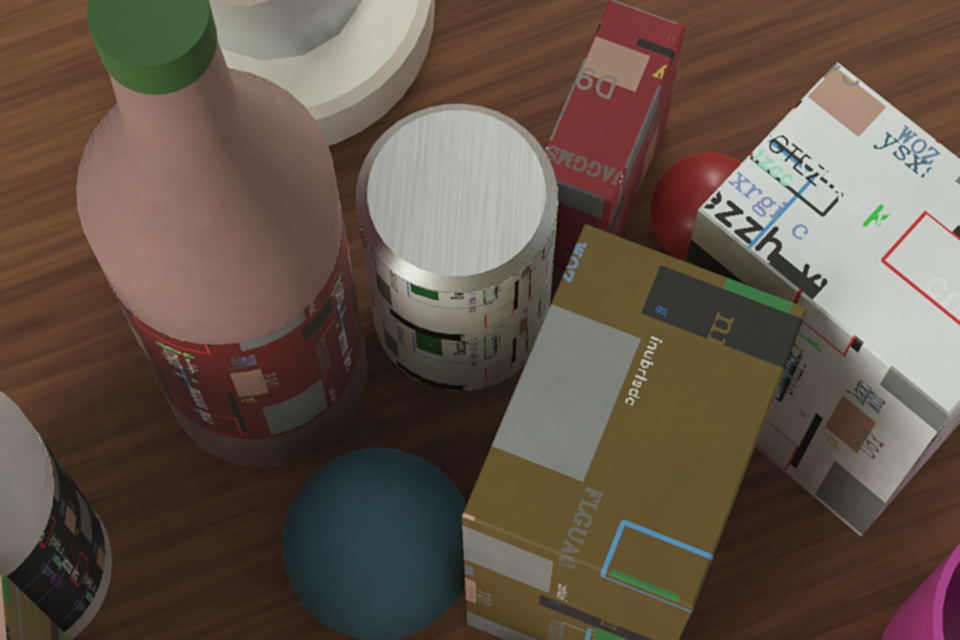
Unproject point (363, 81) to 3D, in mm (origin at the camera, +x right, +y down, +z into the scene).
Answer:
(-44, -89, 824)

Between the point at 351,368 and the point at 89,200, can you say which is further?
the point at 351,368

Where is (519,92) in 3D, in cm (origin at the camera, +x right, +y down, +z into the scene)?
(1.5, -8.9, 86.1)

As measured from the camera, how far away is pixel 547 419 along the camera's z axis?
2.103 feet

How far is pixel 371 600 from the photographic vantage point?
0.741m

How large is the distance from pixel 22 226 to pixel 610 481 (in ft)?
1.014

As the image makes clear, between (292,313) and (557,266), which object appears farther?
(557,266)

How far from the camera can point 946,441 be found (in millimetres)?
816

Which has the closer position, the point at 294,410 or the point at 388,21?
the point at 294,410

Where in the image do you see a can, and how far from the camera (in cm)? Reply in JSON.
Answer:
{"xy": [458, 244], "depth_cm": 71.1}

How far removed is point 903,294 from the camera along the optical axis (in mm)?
662

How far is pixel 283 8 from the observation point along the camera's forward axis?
78.9cm

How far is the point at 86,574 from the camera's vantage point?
762 millimetres

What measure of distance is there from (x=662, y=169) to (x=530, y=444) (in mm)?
238

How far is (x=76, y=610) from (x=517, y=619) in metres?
0.156

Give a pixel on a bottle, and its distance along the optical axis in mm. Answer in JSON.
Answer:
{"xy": [221, 238], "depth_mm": 618}

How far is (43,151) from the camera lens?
85.4 centimetres

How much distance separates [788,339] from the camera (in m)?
0.648

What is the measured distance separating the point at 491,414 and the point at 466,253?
124 millimetres
